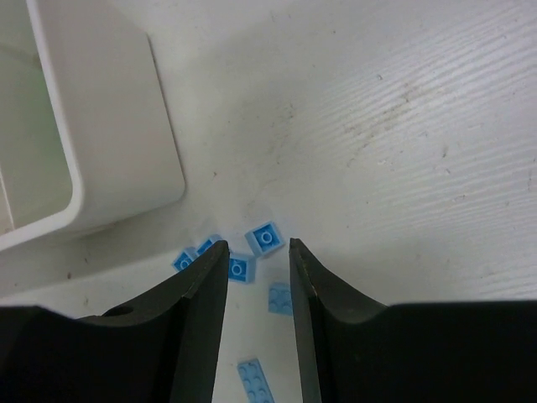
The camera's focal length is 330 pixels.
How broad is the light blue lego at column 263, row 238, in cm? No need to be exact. 2
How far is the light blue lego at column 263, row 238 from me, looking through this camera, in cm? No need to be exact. 19
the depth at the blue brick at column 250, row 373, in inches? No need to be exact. 8
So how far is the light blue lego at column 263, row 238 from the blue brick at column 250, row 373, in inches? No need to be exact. 4
